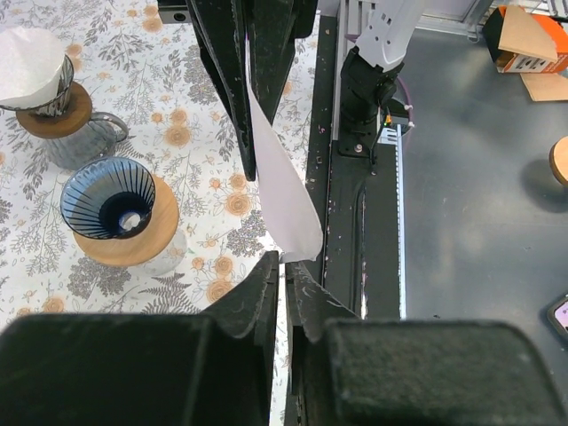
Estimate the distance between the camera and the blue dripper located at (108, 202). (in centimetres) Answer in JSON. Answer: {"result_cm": 40.4}
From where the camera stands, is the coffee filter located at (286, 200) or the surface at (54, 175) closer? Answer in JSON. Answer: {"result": "coffee filter located at (286, 200)"}
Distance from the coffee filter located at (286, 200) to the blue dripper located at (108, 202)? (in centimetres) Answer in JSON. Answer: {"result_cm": 33.7}
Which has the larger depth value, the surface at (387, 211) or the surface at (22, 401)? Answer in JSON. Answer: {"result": "surface at (387, 211)"}
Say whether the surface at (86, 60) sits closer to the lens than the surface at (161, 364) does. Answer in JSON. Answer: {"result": false}
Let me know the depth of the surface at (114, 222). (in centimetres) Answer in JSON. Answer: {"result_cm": 41.3}
